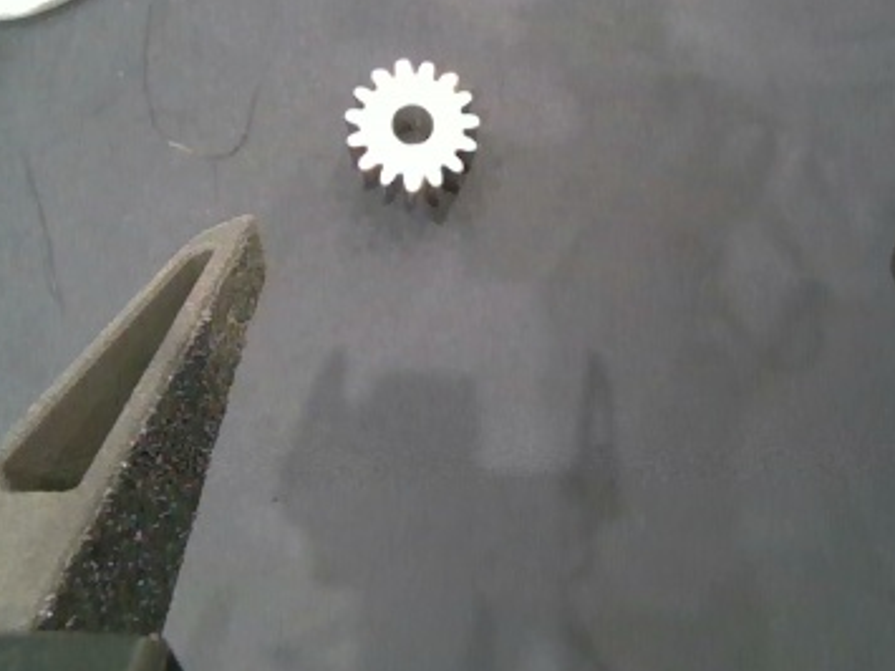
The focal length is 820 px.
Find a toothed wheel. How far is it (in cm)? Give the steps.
Location: (409, 122)
Edges: (385, 184), (436, 74)
Size in pixels = √((436 − 385)² + (184 − 74)²) = 121 px
Physical size ≈ 4.6 cm
Depth = focal length × physical size / size in pixels = 820 × 4.6 / 121 = 31.2 cm
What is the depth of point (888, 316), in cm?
34.7
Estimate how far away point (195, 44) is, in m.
0.33
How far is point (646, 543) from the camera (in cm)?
32.7
